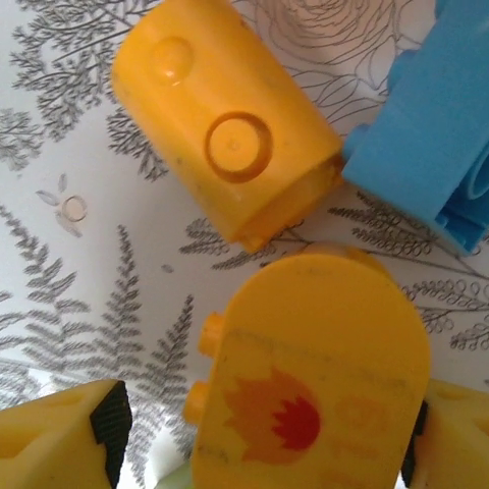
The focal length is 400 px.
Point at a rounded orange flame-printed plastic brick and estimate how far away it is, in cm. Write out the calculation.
Pixel: (317, 378)
Edges: (212, 368), (429, 368)
Size in pixels = 429 - 212 = 217 px
Real size ≈ 3.9 cm
Depth = focal length × real size / size in pixels = 400 × 3.9 / 217 = 7.2 cm
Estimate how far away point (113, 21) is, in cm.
10.9
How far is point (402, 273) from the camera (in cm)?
9.7
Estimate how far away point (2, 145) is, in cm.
12.0
